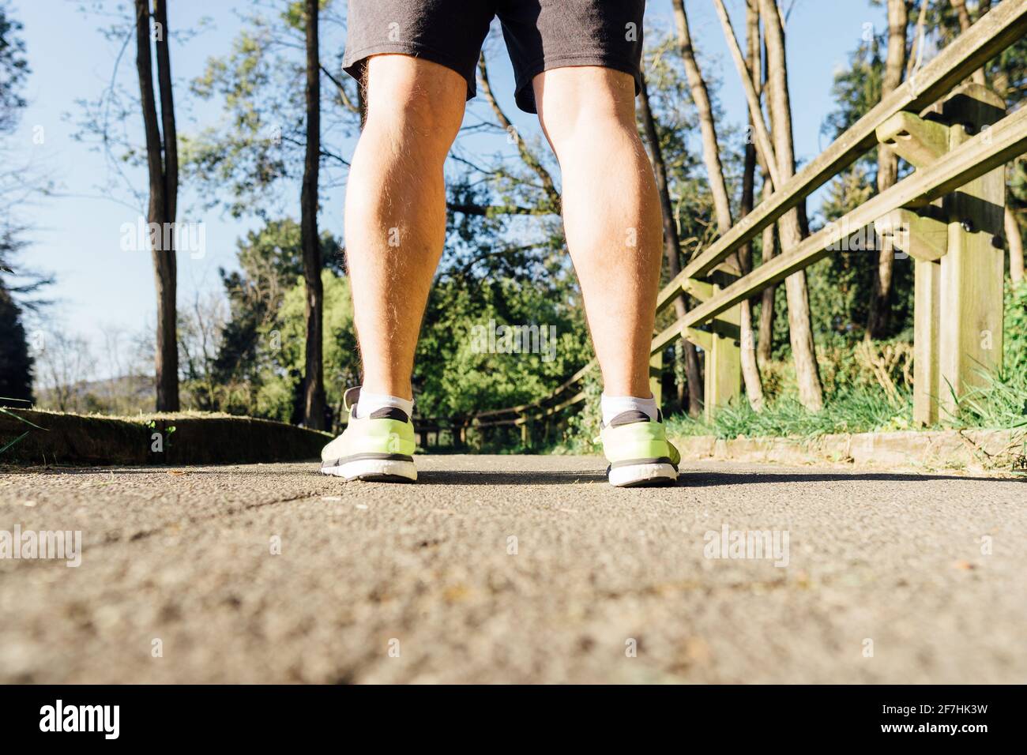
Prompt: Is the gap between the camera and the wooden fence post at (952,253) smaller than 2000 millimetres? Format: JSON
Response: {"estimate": false}

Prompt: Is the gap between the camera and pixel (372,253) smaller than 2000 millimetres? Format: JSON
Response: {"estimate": false}

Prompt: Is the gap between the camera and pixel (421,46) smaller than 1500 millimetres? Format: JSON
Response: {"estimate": false}

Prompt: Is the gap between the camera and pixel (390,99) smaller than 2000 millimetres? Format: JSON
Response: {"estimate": false}

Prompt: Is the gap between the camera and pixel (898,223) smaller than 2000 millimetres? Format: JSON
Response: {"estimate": false}

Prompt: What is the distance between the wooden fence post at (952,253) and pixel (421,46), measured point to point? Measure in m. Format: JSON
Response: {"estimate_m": 1.904}

